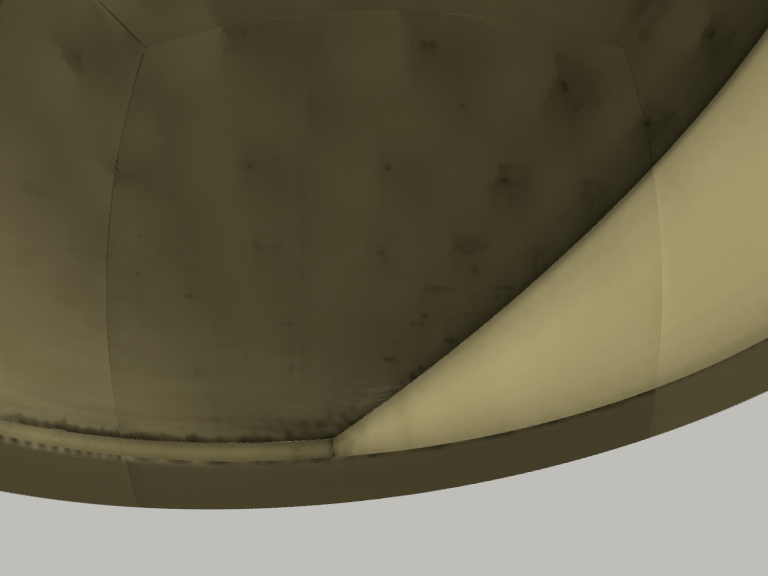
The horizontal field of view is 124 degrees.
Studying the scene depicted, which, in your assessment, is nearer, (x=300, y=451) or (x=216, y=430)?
(x=216, y=430)

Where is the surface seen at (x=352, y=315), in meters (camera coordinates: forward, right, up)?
(0.254, -0.023, -0.020)

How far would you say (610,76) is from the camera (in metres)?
0.093

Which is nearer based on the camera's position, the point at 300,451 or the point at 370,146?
the point at 370,146

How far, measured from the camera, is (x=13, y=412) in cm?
75.4

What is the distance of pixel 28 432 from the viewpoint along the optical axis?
125.9cm

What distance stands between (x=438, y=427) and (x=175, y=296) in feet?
1.131

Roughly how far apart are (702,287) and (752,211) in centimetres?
4.3

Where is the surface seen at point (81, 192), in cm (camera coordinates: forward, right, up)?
(10.4, -12.4, 3.9)

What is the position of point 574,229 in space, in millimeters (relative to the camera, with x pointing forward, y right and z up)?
(185, 112, 34)

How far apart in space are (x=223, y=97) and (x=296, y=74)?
2.4 centimetres

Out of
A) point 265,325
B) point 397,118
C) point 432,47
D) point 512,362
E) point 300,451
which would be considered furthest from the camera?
point 300,451

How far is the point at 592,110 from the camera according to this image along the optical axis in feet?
0.354

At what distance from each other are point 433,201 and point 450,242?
3.7cm

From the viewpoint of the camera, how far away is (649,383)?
0.471ft

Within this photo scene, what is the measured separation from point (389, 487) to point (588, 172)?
167 millimetres

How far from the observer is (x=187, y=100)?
3.41 inches

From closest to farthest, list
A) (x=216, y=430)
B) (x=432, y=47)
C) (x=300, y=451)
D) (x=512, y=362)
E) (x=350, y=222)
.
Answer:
(x=432, y=47)
(x=350, y=222)
(x=512, y=362)
(x=216, y=430)
(x=300, y=451)

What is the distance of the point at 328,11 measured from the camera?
7.2cm

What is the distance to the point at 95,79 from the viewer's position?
0.068m

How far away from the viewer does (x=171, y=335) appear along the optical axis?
24.6 cm

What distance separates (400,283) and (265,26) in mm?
166

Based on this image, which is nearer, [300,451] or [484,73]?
[484,73]
